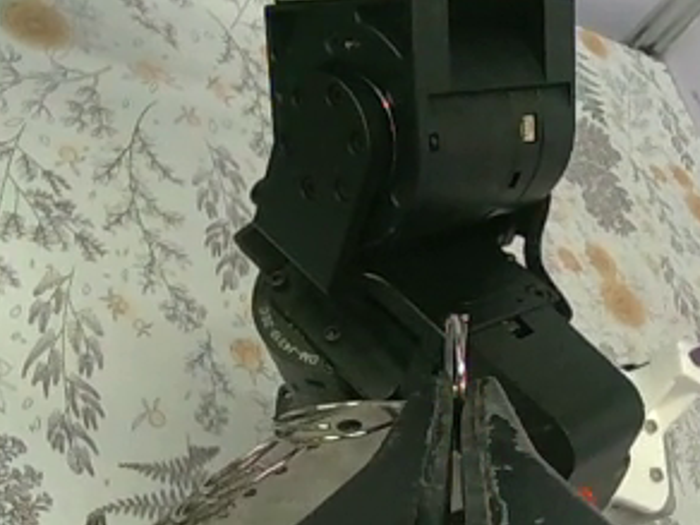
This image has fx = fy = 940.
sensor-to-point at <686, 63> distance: 104.2 cm.
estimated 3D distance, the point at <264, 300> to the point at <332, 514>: 20.5 cm.
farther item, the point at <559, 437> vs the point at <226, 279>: The point at <226, 279>.
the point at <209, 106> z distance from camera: 60.3 cm.
